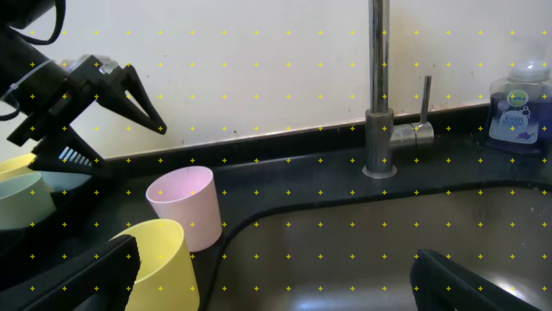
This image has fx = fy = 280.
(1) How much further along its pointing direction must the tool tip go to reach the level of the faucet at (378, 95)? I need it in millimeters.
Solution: about 297 millimetres
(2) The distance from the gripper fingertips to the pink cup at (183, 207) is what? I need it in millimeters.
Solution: about 225 millimetres
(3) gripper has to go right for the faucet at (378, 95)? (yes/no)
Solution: yes
